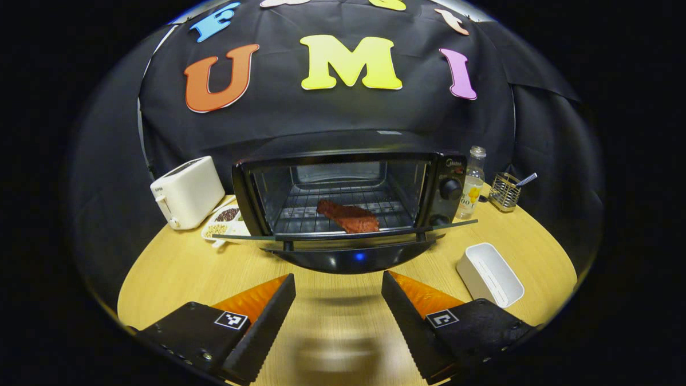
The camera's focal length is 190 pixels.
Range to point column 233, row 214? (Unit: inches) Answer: 14.9 in
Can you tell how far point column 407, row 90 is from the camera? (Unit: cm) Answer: 50.4 cm
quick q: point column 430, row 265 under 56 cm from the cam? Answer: yes
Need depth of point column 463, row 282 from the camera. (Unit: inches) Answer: 8.2 in
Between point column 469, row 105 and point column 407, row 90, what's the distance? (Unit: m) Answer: 0.296 m
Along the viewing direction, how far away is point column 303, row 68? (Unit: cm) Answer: 44.2 cm
